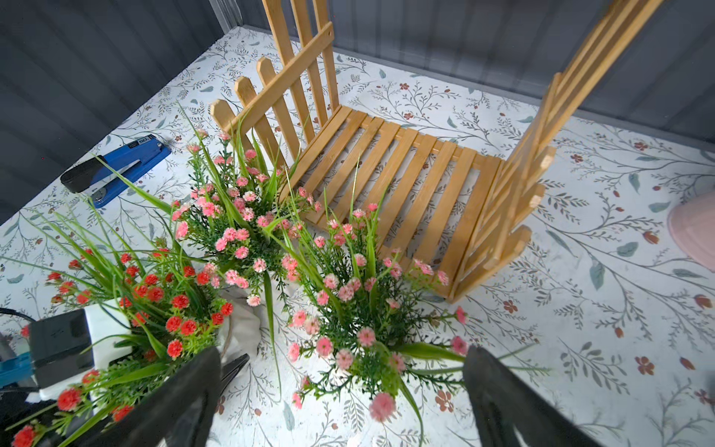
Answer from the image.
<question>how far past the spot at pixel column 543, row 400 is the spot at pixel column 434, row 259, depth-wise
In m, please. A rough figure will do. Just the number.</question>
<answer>0.27</answer>
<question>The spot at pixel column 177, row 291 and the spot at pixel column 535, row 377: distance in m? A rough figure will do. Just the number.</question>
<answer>0.36</answer>
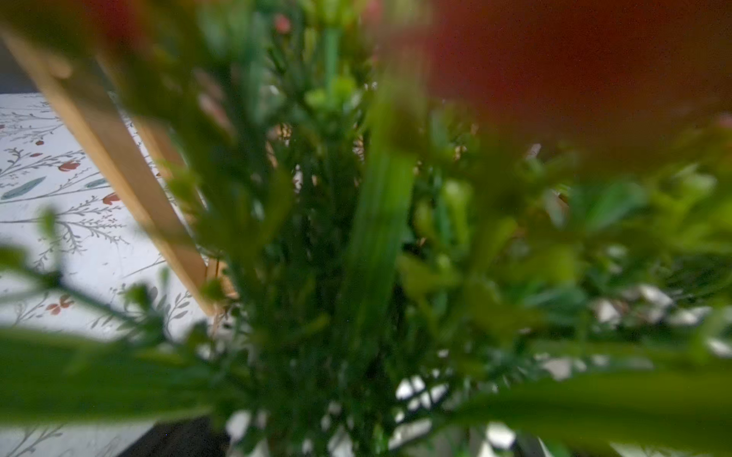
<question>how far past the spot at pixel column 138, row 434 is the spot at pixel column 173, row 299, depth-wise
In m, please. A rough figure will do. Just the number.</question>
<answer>0.04</answer>
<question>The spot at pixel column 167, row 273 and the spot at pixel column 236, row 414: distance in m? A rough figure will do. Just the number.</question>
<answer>0.13</answer>
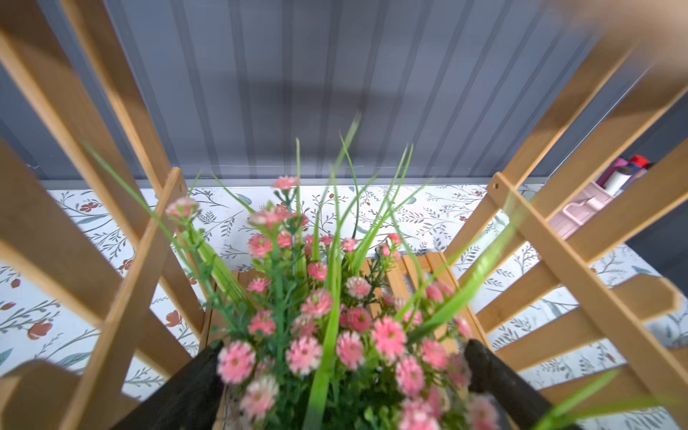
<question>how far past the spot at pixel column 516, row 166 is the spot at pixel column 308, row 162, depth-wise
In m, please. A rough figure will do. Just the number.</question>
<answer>0.19</answer>
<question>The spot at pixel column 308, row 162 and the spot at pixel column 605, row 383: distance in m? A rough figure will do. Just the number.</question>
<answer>0.40</answer>
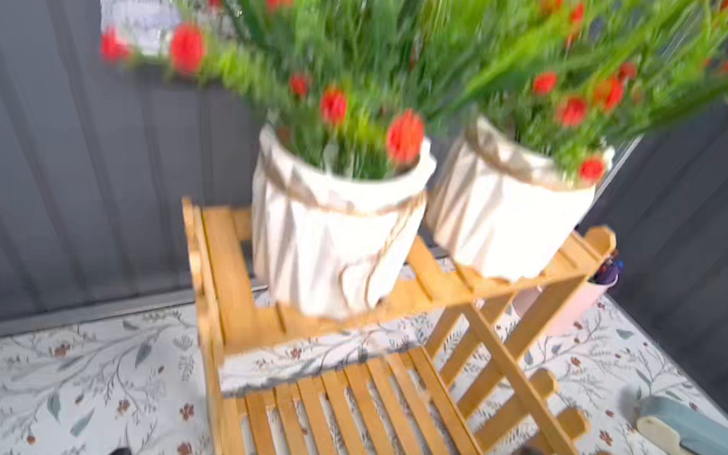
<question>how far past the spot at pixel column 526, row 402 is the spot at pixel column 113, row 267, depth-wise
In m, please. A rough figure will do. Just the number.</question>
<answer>0.10</answer>
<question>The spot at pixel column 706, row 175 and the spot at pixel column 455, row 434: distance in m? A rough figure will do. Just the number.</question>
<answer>0.57</answer>
